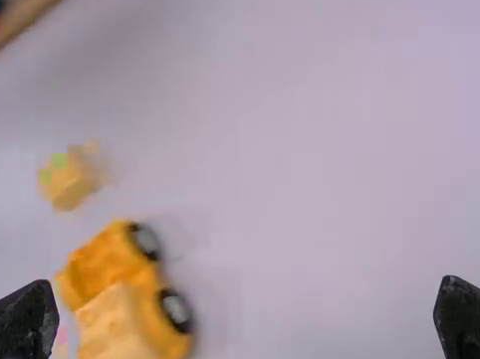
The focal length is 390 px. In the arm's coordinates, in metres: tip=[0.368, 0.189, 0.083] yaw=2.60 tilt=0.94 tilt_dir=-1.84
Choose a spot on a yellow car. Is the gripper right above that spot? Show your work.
Yellow car: pixel (135, 327)
Going straight down, the gripper lands at: (328, 320)
Offset right in the image: about -0.090 m
Offset up in the image: about -0.003 m
Image right, in the arm's axes = (cos(yaw), sin(yaw)) = (cos(2.60), sin(2.60)) = (-0.857, 0.516)
Image up, in the arm's axes = (-sin(yaw), cos(yaw)) = (-0.516, -0.857)
Move = offset right * image right + offset up * image up = -0.090 * (-0.857, 0.516) + (-0.003) * (-0.516, -0.857) = (0.079, -0.044) m
Target = tip + move = (0.368, 0.189) + (0.079, -0.044) = (0.447, 0.145) m
Length of the move = sqrt(0.079^2 + (-0.044)^2) = 0.090 m
Lined up (within 0.02 m)? 0.090 >= 0.02, so no
